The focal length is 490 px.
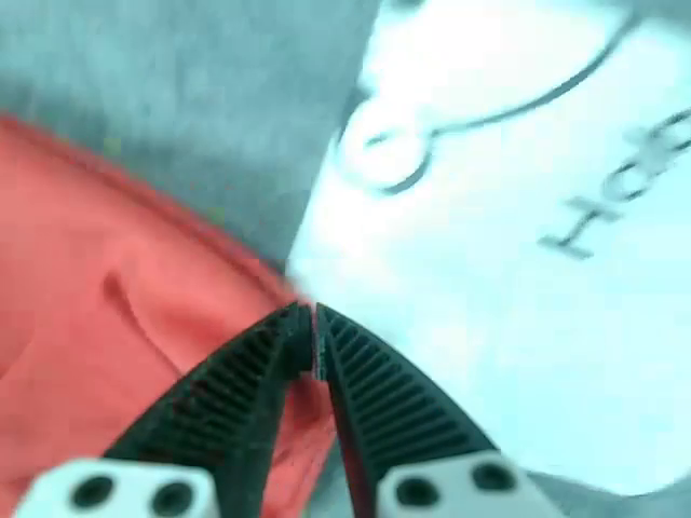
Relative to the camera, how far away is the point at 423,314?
6.33 inches

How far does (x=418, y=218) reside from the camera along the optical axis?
0.490 feet

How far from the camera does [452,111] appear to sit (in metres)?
0.135

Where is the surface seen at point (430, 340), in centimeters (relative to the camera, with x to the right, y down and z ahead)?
(3.0, 2.9, 16.3)

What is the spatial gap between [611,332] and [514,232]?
1.92 inches

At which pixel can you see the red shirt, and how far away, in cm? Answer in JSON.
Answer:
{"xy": [119, 356], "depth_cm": 16.6}

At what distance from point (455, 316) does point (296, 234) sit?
0.059m

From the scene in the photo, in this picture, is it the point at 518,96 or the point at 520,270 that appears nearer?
the point at 518,96

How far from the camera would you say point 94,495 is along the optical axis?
0.074 m

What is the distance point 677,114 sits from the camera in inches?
5.21

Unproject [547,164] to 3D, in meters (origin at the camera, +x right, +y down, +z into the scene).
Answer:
(0.059, -0.025, 0.139)

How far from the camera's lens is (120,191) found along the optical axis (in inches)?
5.92

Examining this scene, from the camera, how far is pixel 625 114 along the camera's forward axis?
0.436ft

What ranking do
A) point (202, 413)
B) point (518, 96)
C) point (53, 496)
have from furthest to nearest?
point (518, 96) → point (202, 413) → point (53, 496)

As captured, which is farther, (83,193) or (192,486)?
(83,193)

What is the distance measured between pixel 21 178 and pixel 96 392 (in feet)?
0.250

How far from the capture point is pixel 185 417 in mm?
90

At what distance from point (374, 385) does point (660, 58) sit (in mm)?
112

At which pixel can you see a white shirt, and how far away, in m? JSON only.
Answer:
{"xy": [517, 247], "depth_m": 0.150}
